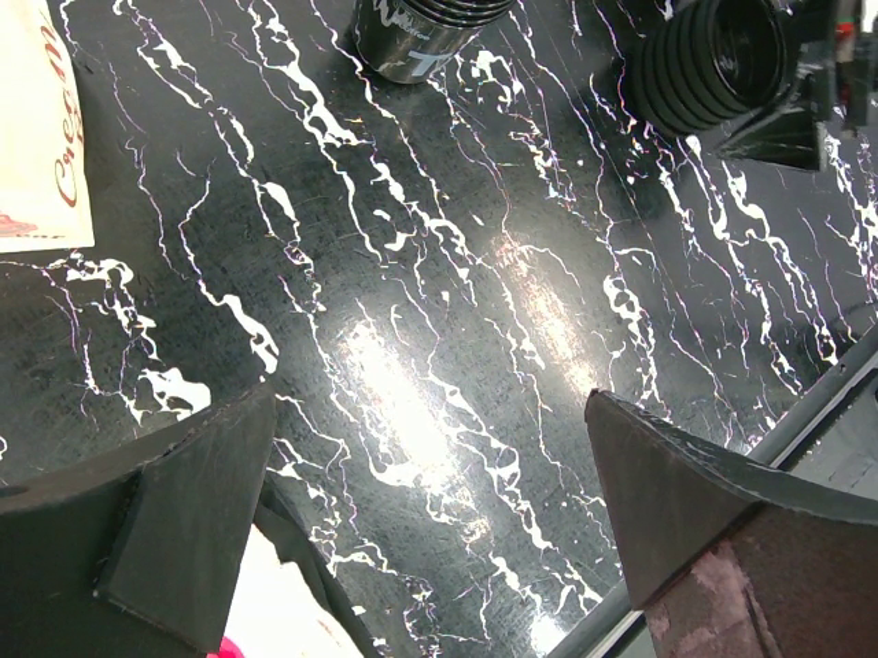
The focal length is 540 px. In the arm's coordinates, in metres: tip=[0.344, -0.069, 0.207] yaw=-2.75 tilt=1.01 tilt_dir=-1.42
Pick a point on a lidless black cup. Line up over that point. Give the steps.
Lidless black cup: at (406, 40)
Where the gripper would land: (323, 394)
Error right in the image ≈ 0.028 m
Error up in the image ≈ 0.196 m
Image right, in the arm's axes = (cos(yaw), sin(yaw)) = (cos(-2.75), sin(-2.75)) = (-0.924, -0.382)
Image up, in the arm's axes = (-sin(yaw), cos(yaw)) = (0.382, -0.924)
Move = error right · image right + error up · image up = 0.028 · (-0.924, -0.382) + 0.196 · (0.382, -0.924) = (0.049, -0.192) m
Target = tip + move = (0.344, -0.069) + (0.049, -0.192) = (0.393, -0.261) m
Length of the move = √(0.049² + (-0.192)²) = 0.198 m
Lined up before moving (within 0.02 m)? 0.198 ≥ 0.02, so no
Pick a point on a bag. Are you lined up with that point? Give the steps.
Bag: at (44, 192)
Where the gripper would land: (323, 394)
Error right in the image ≈ -0.130 m
Error up in the image ≈ 0.083 m
Image right, in the arm's axes = (cos(yaw), sin(yaw)) = (cos(-2.75), sin(-2.75)) = (-0.924, -0.382)
Image up, in the arm's axes = (-sin(yaw), cos(yaw)) = (0.382, -0.924)
Move = error right · image right + error up · image up = -0.130 · (-0.924, -0.382) + 0.083 · (0.382, -0.924) = (0.152, -0.027) m
Target = tip + move = (0.344, -0.069) + (0.152, -0.027) = (0.496, -0.096) m
Length of the move = √(0.152² + (-0.027)²) = 0.154 m
Lined up (within 0.02 m)? 0.154 ≥ 0.02, so no
